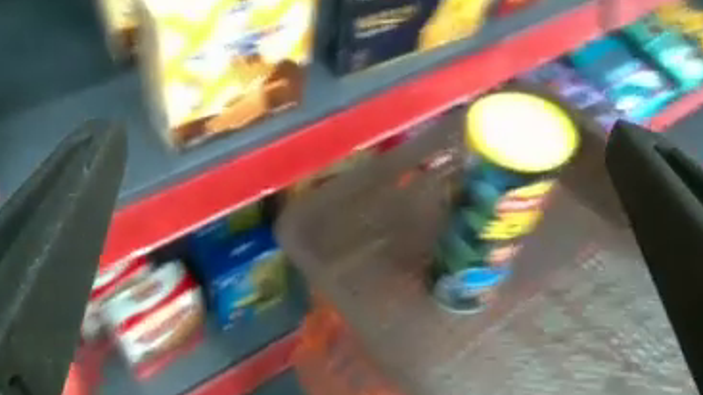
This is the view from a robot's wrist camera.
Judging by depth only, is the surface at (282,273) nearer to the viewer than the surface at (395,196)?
No
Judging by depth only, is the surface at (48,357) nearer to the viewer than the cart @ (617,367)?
Yes
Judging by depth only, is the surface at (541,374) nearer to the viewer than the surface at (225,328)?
Yes
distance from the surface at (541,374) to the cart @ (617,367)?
2.8 inches
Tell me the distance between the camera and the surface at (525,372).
Somewhere near 21.8 inches.
